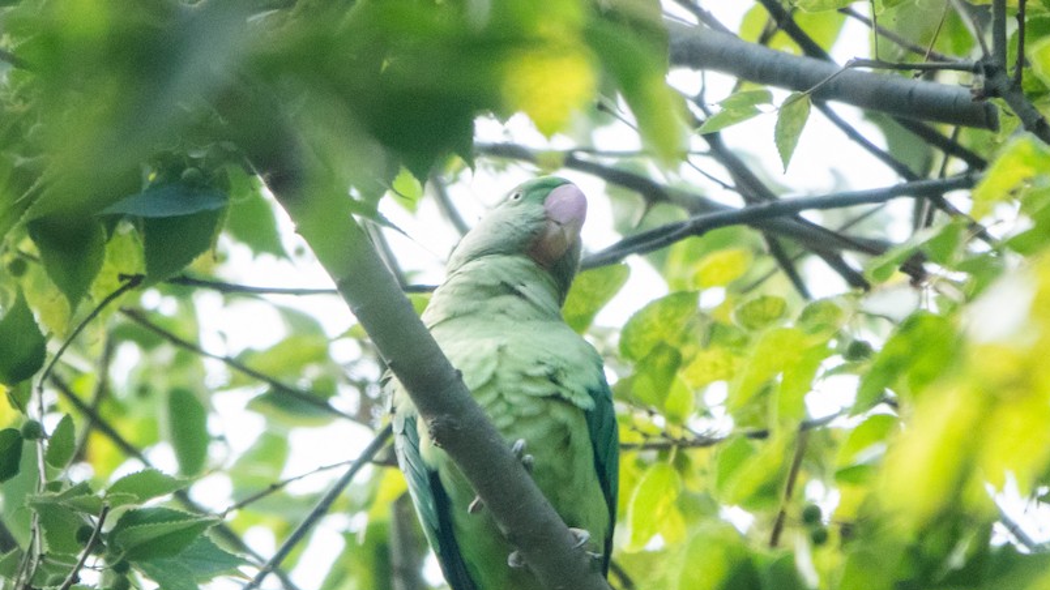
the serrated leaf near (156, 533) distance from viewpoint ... 1.27 m
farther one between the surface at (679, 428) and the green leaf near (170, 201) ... the surface at (679, 428)
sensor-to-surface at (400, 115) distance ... 0.80 m
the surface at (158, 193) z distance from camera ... 1.23 m
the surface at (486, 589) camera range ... 1.72 m
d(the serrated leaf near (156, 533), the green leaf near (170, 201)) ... 0.19 m
